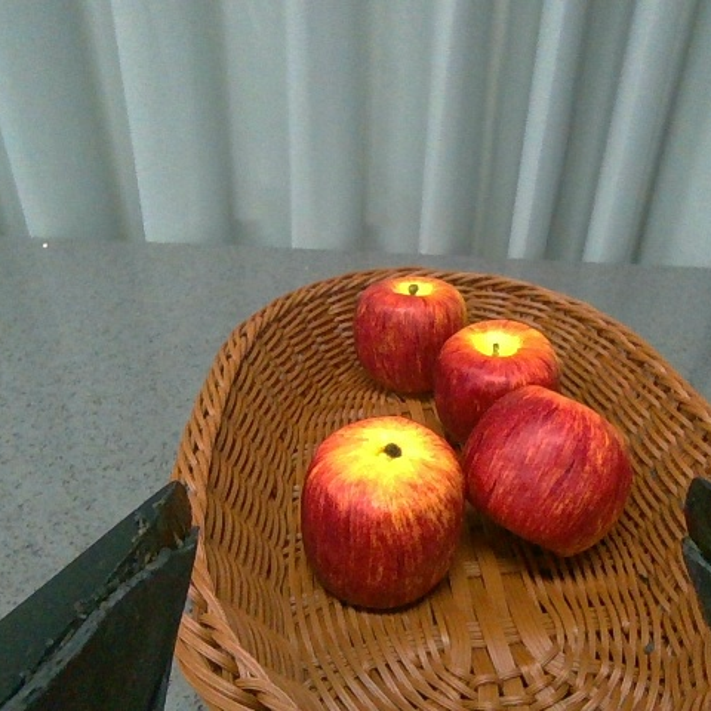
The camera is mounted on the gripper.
How wide must the gripper open to fit around the apple seen at (382, 489)?
2.5 in.
